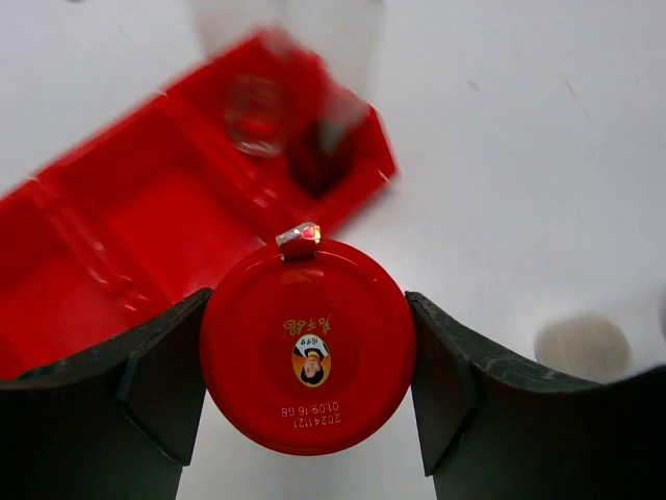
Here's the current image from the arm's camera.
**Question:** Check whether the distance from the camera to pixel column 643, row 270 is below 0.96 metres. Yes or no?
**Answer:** Yes

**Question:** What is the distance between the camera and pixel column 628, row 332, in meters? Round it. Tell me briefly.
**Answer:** Depth: 0.37 metres.

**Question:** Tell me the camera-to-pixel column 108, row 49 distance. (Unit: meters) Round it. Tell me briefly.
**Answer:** Around 0.45 metres.

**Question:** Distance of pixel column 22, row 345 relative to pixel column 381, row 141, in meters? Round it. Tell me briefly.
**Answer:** approx 0.35 metres

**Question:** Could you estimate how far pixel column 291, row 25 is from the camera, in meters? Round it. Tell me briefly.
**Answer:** That's 0.47 metres.

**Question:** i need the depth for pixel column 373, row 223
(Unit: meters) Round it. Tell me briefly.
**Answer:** Close to 0.39 metres.

